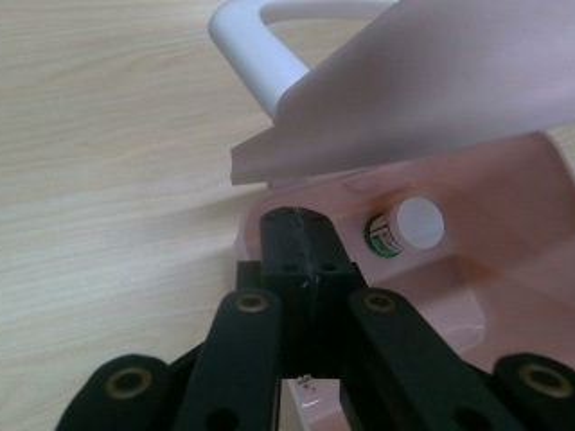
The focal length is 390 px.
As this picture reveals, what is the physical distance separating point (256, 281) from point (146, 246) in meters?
0.238

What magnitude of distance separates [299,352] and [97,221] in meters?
0.263

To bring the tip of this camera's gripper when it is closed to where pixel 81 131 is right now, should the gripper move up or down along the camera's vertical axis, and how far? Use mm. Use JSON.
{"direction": "up", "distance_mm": 77}

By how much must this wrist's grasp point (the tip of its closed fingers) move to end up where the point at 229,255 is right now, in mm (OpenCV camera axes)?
(-48, 26, 204)

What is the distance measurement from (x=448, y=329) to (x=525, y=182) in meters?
0.139

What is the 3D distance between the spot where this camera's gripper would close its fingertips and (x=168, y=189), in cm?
22.9

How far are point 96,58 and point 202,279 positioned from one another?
0.217 m

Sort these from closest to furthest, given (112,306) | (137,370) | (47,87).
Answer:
(137,370), (112,306), (47,87)

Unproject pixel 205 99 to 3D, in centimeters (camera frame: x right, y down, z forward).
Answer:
(-7.5, -10.5, 34.9)

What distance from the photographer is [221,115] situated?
1.144ft

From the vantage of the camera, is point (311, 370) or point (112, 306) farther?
point (112, 306)

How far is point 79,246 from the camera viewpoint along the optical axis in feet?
0.945

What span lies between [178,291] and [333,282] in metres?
0.242

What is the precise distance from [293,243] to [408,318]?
3.3 centimetres

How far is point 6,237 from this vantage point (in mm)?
275

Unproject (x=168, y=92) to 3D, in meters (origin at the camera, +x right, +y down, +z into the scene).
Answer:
(-0.107, -0.110, 0.341)

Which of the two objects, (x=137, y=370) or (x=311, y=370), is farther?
(x=311, y=370)

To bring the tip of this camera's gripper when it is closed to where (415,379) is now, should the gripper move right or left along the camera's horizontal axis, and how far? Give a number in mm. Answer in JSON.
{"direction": "right", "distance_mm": 19}

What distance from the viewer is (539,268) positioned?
0.998 feet

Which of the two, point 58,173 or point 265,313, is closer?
point 265,313

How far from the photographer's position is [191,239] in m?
0.313

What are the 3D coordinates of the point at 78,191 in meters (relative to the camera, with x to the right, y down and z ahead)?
(-0.168, -0.019, 0.299)

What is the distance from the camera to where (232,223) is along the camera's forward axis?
32.6 centimetres

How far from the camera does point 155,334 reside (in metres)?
0.287

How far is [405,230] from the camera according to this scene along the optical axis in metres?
0.299

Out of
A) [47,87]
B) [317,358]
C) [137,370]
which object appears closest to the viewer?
[137,370]

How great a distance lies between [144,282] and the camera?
0.966 ft
